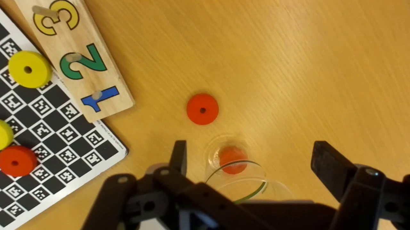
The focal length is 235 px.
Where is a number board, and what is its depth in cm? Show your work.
Location: (70, 39)
Endpoints: (53, 64), (101, 36)
Span in pixels = √((101 − 53)² + (64 − 36)²) = 56 px
Physical span ≈ 5.5 cm
Distance from the camera = focal length × physical span / span in pixels = 235 × 5.5 / 56 = 23.1 cm
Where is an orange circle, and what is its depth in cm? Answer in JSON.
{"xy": [232, 155], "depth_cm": 28.9}
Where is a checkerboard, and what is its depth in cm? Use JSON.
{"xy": [56, 144], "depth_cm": 27.0}
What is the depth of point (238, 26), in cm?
24.7
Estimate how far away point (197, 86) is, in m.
0.267
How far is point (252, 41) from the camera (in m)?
0.253
